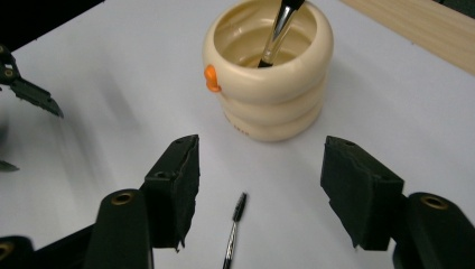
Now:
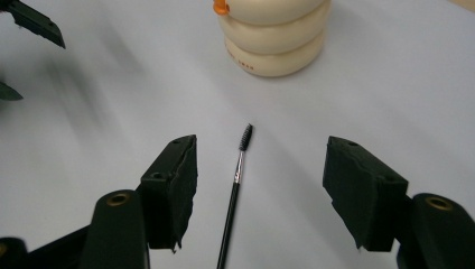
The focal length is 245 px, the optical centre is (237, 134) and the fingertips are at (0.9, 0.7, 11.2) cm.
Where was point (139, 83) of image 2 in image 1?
[136, 137]
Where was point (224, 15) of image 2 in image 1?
[218, 92]
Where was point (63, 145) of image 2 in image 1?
[58, 196]
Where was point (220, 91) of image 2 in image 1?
[216, 153]
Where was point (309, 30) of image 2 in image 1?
[306, 105]
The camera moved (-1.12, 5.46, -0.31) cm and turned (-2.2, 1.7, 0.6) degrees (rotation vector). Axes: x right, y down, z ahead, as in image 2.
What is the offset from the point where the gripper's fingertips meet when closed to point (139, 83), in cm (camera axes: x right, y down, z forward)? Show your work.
In image 1: (136, 137)
Lens distortion: small
With the camera's turn undone = (136, 137) rotated by (2.2, -1.7, -0.6) degrees = (127, 129)
Shift in y = 129 - 83 = 46 px
Pixels from centre = 129 - 134 = -5 px
Depth = (focal length · move down - pixels from centre · move ahead) / shift = (245 · 5.46 - (-5) · (-0.31)) / 46 = (1337.7 - 1.55) / 46 = 1336.15 / 46 = 29.0 cm
Right of the camera = (x - centre x) · depth / focal length = (139 - 237) · 29.0 / 245 = -11.6 cm
Down from the camera = (y - centre y) · depth / focal length = (83 - 134) · 29.0 / 245 = -6.0 cm
Offset = (right, down, depth) - fingertips = (-11.6, -6.0, 29.0) - (0.9, 0.7, 11.2) = (-12.5, -6.7, 17.8) cm
Between the fingers? no
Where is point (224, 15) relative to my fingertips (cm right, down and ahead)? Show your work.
In image 1: (218, 92)
Lens distortion: small
With the camera's turn undone = (218, 92) rotated by (2.2, -1.7, -0.6) degrees = (210, 82)
Shift in y = 82 - 15 = 67 px
Pixels from centre = 82 - 134 = -52 px
Depth = (focal length · move down - pixels from centre · move ahead) / shift = (245 · 5.46 - (-52) · (-0.31)) / 67 = (1337.7 - 16.12) / 67 = 1321.58 / 67 = 19.7 cm
Right of the camera = (x - centre x) · depth / focal length = (224 - 237) · 19.7 / 245 = -1.0 cm
Down from the camera = (y - centre y) · depth / focal length = (15 - 134) · 19.7 / 245 = -9.6 cm
Offset = (right, down, depth) - fingertips = (-1.0, -9.6, 19.7) - (0.9, 0.7, 11.2) = (-1.9, -10.3, 8.5) cm
Between the fingers? no
